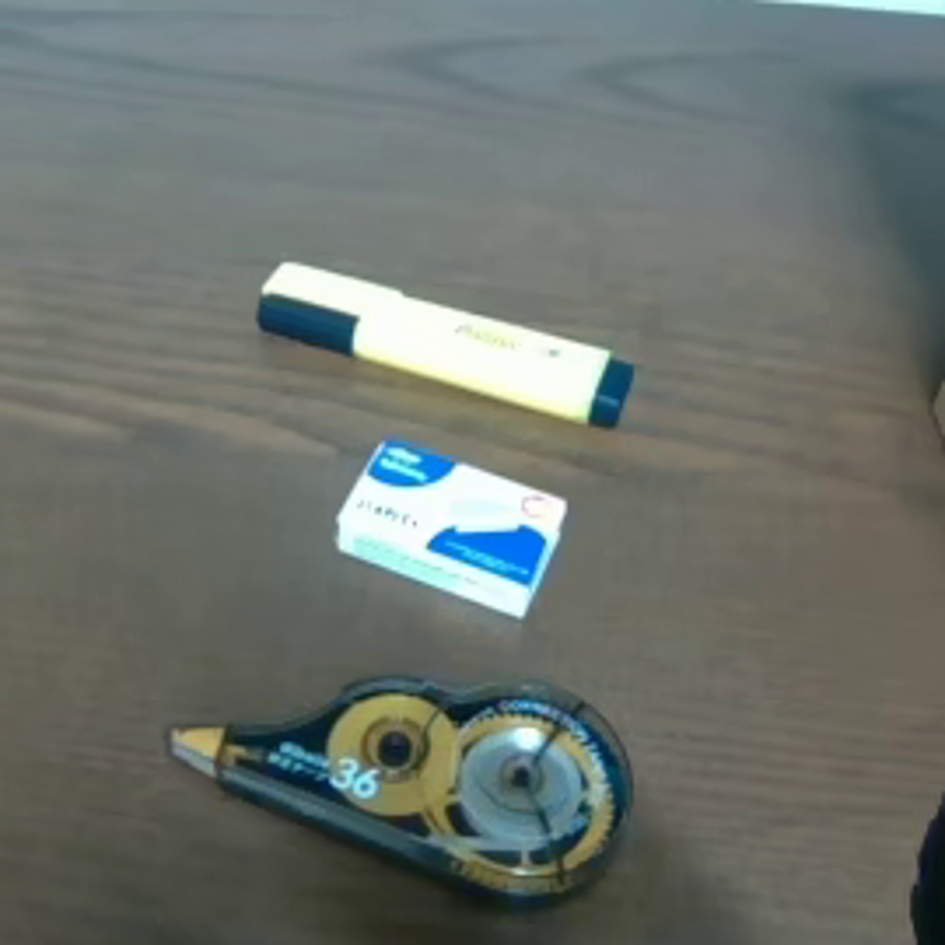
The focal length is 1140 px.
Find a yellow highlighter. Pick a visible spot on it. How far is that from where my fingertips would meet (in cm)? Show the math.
Where the fingertips would meet: at (379, 838), depth ≈ 9.5 cm
Yellow highlighter: at (323, 309), depth ≈ 35.0 cm
Ahead = object depth − fingertip depth = 35.0 − 9.5 = 25.5 cm
Right of the fingertips ≈ -2.0 cm
Down from the fingertips ≈ -7.3 cm
Total distance = √(ahead² + right² + down²) = √(25.5² + (-2.0)² + (-7.3)²) = 26.6 cm
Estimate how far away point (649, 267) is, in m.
0.40
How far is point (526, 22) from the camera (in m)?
0.54
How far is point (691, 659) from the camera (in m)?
0.28
